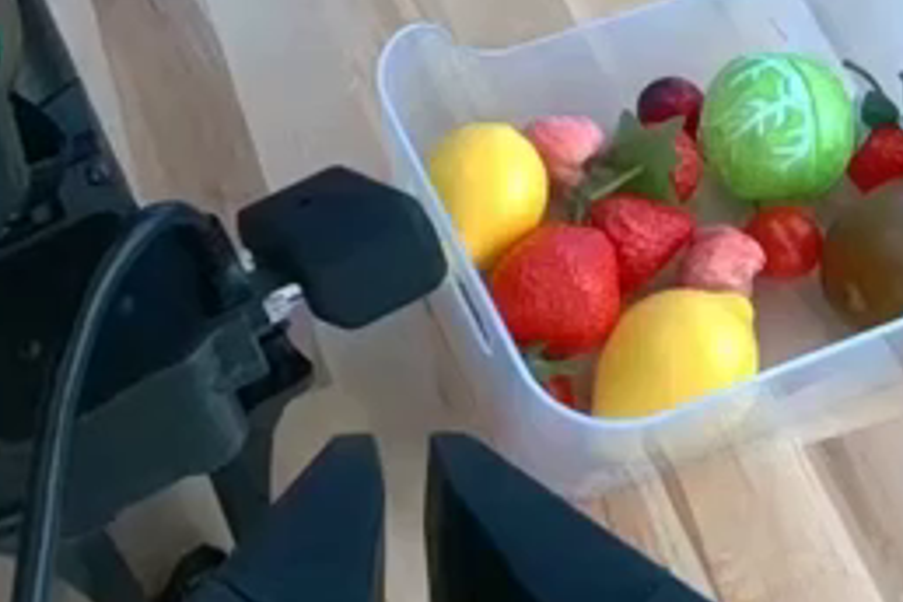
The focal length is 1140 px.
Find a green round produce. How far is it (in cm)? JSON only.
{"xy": [778, 138], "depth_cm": 35.9}
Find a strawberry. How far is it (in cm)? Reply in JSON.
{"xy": [551, 285], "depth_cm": 34.9}
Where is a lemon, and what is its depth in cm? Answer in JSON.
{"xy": [488, 176], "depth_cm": 35.9}
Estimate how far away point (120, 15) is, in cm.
45.4
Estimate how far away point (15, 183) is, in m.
0.181
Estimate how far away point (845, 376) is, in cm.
36.0
